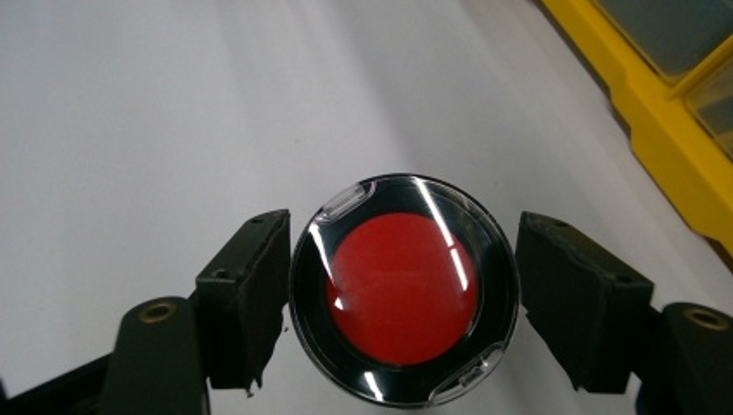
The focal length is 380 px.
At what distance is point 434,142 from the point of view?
198mm

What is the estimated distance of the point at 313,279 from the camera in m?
0.085

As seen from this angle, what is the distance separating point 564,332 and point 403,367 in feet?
0.111

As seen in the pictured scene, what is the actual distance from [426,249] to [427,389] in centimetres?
2.9

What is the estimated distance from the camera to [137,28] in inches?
9.26

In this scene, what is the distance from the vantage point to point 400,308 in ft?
0.269

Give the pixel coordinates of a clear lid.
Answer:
(403,289)

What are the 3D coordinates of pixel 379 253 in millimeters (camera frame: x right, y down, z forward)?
(3, 10, 86)

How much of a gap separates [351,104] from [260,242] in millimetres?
146

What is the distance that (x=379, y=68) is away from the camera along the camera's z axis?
0.715ft

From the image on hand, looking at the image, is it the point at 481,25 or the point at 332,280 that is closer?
the point at 332,280

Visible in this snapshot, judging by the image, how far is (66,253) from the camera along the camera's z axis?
17.8 centimetres

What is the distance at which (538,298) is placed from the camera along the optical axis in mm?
86

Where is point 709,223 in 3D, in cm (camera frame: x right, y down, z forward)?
(15.4, 0.7, 16.7)

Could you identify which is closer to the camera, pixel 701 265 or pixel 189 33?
pixel 701 265

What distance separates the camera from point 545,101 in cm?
20.7

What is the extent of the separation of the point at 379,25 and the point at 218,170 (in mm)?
132
